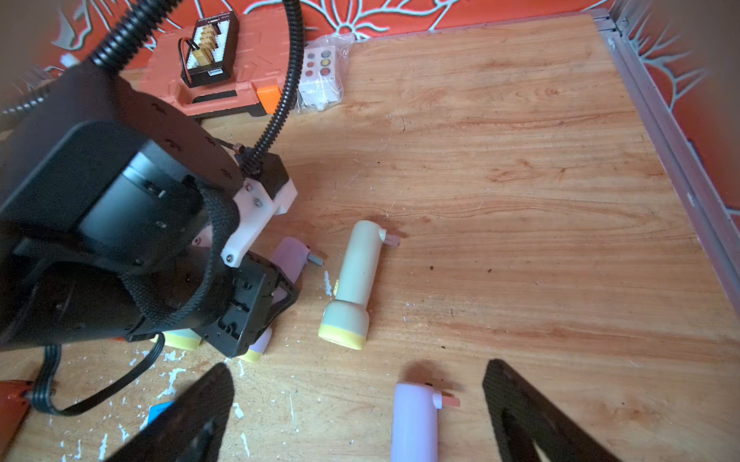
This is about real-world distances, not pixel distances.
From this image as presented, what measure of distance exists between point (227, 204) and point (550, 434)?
0.140m

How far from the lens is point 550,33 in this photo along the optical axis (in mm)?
427

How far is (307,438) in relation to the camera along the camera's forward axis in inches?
9.79

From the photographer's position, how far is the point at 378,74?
43.8 centimetres

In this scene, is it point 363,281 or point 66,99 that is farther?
point 363,281

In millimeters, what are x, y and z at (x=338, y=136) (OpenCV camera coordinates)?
(-48, -133, 393)

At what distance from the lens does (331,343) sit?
279 millimetres

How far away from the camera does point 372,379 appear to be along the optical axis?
26.2 centimetres

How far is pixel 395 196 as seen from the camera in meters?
0.341

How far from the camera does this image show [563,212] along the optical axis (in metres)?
0.307

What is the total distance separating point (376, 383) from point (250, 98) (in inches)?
15.69

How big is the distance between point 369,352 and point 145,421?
241 mm

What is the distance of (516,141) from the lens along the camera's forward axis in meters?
0.353

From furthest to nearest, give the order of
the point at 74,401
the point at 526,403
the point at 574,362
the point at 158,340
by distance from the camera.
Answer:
the point at 74,401 → the point at 574,362 → the point at 158,340 → the point at 526,403

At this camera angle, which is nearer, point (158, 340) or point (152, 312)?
point (152, 312)

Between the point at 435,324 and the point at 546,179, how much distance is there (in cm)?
21.2

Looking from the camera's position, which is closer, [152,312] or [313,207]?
[152,312]

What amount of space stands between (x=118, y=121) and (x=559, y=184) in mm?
391

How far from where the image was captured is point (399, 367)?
0.264m

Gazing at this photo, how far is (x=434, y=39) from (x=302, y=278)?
434mm

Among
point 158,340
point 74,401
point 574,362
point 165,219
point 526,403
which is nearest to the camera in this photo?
point 526,403

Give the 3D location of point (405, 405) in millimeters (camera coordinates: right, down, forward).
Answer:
(28, 134, 223)

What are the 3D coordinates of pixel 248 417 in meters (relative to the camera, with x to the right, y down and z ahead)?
(-0.121, 0.172, 0.261)
